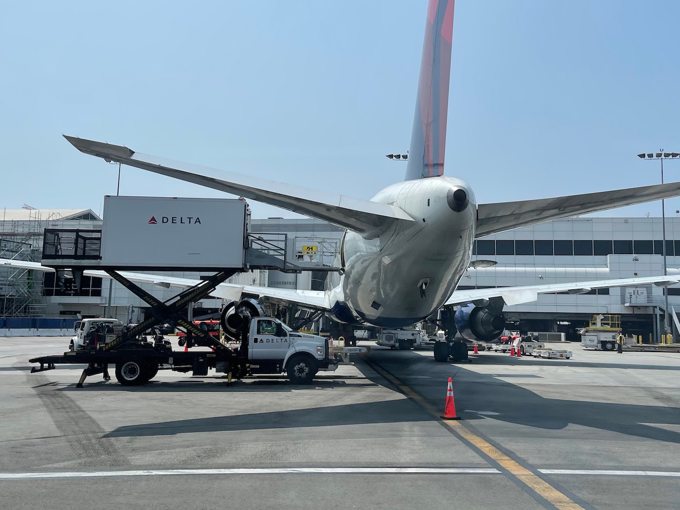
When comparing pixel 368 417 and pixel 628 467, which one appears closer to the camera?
pixel 628 467

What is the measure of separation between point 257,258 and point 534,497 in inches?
567

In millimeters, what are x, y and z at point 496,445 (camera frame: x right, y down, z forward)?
(2769, 3358, 11386)

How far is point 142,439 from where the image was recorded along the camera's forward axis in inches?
472

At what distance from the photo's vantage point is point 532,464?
389 inches

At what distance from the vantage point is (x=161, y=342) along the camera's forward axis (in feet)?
84.8

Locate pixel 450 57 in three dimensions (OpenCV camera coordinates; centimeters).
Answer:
(318, -570, 1802)

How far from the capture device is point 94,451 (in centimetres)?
1095

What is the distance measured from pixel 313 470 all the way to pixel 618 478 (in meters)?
4.33

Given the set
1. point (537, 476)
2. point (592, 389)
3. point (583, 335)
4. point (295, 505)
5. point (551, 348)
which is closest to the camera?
point (295, 505)

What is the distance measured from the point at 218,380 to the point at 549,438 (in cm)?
1411

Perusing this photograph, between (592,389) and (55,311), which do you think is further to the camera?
(55,311)

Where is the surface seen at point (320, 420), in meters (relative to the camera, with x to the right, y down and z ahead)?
(-0.41, 3.57, 14.13)

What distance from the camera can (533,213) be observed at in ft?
43.6

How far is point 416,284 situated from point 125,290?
63.7m

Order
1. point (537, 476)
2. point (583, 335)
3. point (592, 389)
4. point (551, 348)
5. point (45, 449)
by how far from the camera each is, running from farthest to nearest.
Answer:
point (583, 335), point (551, 348), point (592, 389), point (45, 449), point (537, 476)

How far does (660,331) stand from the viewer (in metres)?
62.9

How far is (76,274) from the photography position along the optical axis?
22690mm

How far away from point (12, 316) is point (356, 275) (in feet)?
215

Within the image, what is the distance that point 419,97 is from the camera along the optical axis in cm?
1921

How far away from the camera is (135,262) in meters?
19.7

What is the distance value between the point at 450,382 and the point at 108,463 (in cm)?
720

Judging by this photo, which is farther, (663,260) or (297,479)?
(663,260)
